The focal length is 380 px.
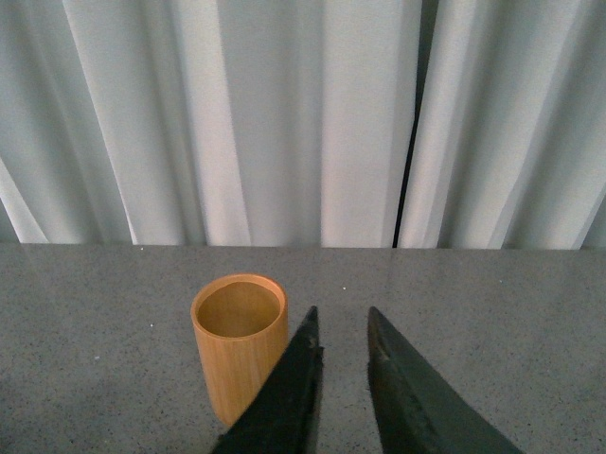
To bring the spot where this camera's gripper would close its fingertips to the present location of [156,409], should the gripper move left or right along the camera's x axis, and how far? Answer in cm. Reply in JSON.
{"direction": "left", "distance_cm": 15.5}

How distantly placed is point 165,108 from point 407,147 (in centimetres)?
35.2

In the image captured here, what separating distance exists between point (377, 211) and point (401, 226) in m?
0.066

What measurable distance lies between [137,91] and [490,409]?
56.1cm

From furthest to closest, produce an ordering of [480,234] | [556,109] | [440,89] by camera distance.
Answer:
[480,234], [556,109], [440,89]

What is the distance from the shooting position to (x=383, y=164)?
54.4 centimetres

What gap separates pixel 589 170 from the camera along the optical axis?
1.815ft

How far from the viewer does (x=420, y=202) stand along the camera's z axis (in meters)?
0.585

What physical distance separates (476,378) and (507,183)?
0.983 feet

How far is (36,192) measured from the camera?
0.571 m

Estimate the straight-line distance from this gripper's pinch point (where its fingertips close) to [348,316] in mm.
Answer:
400

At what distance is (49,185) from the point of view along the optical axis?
22.50 inches

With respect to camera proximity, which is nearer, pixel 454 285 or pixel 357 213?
pixel 454 285

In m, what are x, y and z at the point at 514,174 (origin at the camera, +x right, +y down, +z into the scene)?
(0.308, -0.084, 0.547)

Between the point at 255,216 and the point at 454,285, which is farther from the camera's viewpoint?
the point at 255,216

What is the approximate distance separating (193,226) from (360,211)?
28.0cm

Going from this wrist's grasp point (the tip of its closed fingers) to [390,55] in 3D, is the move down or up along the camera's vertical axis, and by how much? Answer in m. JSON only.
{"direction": "up", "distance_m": 0.242}

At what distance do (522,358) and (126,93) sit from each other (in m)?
0.589

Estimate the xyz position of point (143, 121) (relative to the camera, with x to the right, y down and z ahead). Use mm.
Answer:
(-220, -152, 515)

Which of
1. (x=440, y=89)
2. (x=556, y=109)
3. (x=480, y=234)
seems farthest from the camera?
(x=480, y=234)

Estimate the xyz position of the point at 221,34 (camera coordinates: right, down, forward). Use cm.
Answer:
(-9.7, -23.3, 44.0)

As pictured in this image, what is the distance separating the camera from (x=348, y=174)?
0.555 metres

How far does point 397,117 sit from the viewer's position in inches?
20.11

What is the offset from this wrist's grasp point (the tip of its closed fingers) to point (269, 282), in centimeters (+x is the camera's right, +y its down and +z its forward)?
(-3.9, 2.4, 25.0)

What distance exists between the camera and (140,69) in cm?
48.4

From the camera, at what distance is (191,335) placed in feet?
1.505

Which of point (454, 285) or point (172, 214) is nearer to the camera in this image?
point (454, 285)
